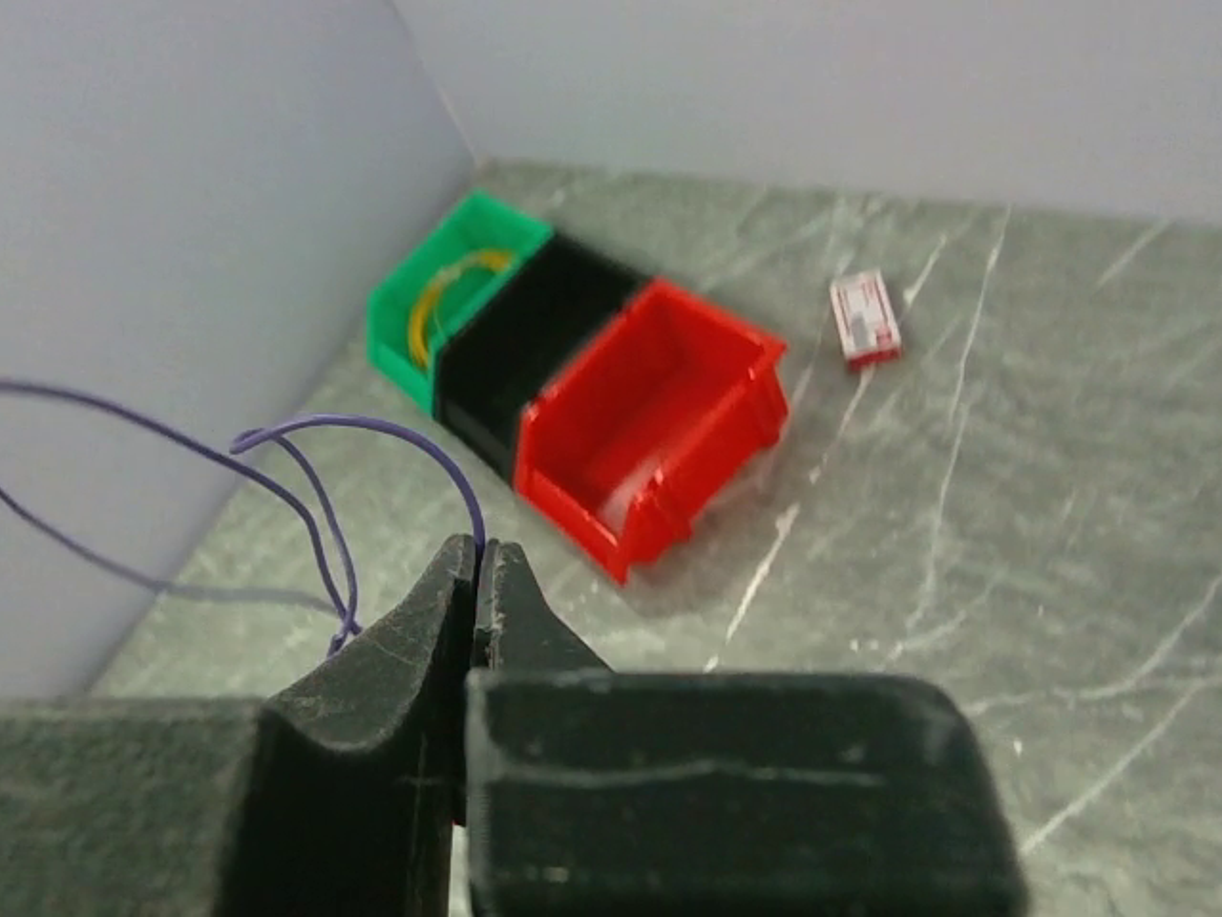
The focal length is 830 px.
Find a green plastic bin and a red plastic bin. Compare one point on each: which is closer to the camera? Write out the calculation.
Green plastic bin: at (484, 224), depth ≈ 74.4 cm
Red plastic bin: at (657, 409), depth ≈ 62.6 cm
Depths: 62.6 < 74.4
Answer: red plastic bin
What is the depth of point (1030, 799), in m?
0.403
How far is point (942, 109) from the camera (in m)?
0.559
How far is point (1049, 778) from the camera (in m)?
0.403
